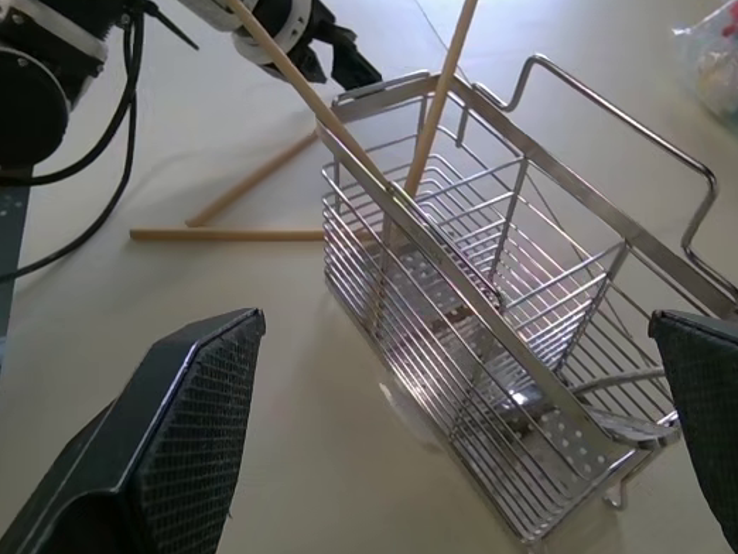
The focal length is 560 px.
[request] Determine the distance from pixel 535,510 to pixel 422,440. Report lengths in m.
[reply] 0.072 m
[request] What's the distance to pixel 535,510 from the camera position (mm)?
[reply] 269 mm
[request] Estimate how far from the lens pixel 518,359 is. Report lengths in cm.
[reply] 18.9 cm
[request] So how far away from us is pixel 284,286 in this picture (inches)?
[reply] 15.2 in
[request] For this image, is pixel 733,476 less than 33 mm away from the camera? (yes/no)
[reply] no
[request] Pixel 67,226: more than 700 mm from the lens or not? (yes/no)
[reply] no
